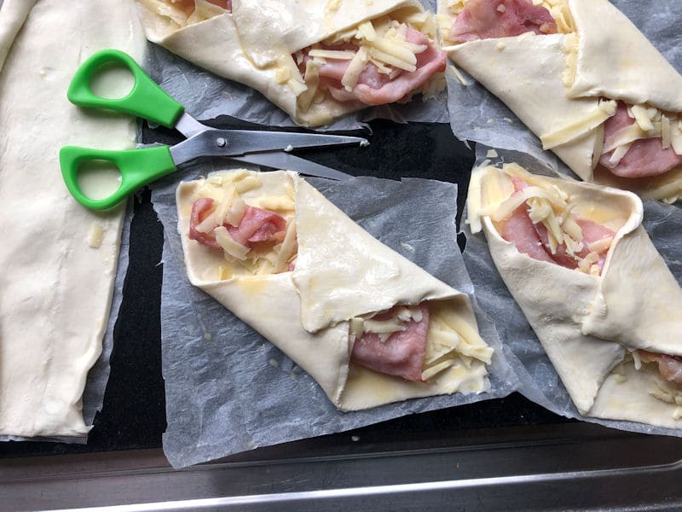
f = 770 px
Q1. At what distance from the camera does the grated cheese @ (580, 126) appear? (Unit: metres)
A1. around 0.341 metres

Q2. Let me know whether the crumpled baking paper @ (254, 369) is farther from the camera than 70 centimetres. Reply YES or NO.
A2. NO

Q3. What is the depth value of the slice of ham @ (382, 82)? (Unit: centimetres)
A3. around 34.7 centimetres

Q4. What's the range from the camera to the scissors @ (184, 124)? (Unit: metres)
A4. around 0.351 metres

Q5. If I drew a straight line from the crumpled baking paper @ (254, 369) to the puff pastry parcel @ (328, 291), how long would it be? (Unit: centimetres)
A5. around 5.3 centimetres

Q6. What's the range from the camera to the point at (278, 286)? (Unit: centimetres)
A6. around 32.8 centimetres

